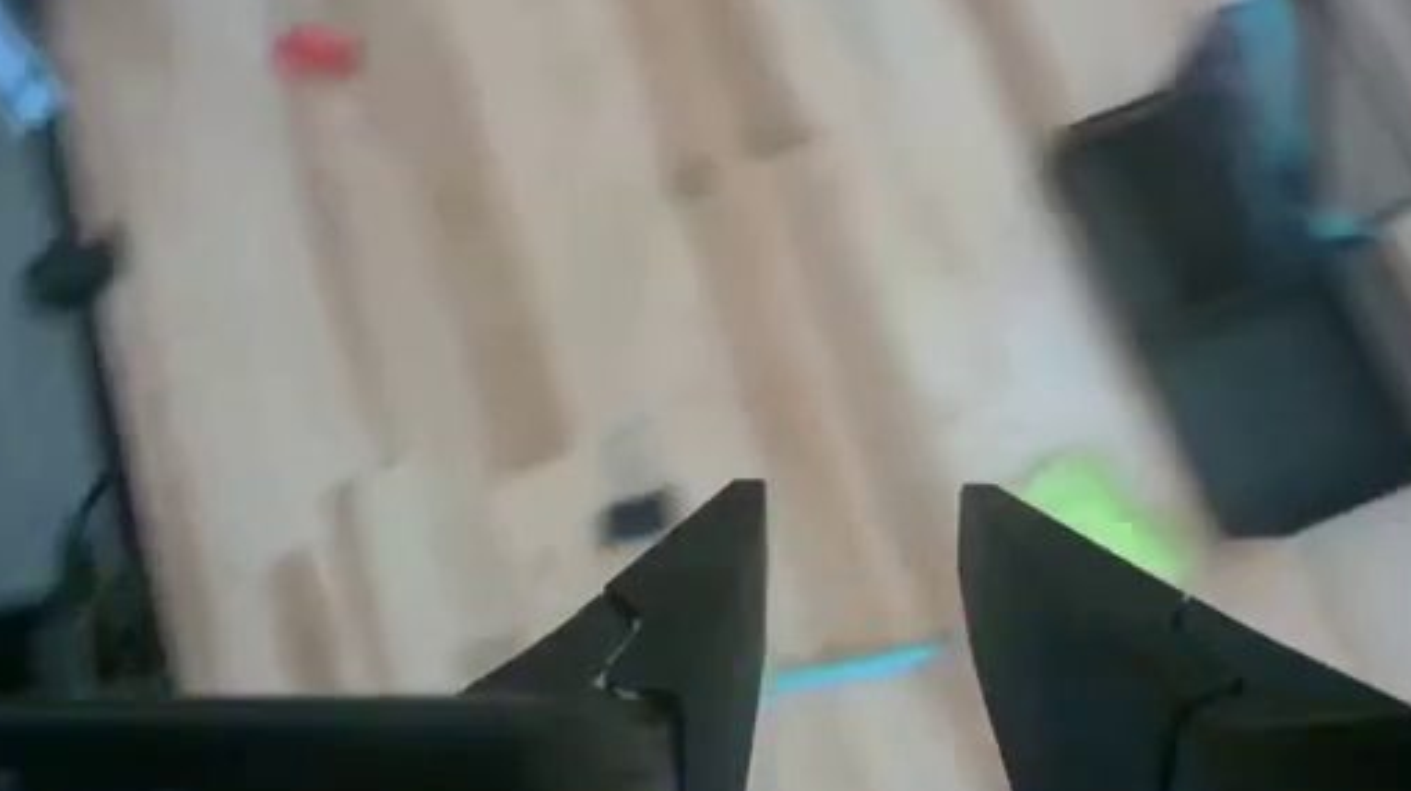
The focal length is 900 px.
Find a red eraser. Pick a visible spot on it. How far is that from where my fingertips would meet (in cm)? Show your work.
Where the fingertips would meet: pixel (868, 514), depth ≈ 10.9 cm
Red eraser: pixel (314, 51), depth ≈ 50.4 cm
Forward = object depth − fingertip depth = 50.4 − 10.9 = 39.5 cm
Right of the fingertips ≈ -27.4 cm
Down from the fingertips ≈ -19.3 cm
Straight-line distance = √(forward² + right² + down²) = √(39.5² + (-27.4)² + (-19.3)²) = 51.8 cm
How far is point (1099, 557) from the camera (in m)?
0.084
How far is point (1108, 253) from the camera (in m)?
0.429
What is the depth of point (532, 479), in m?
0.454
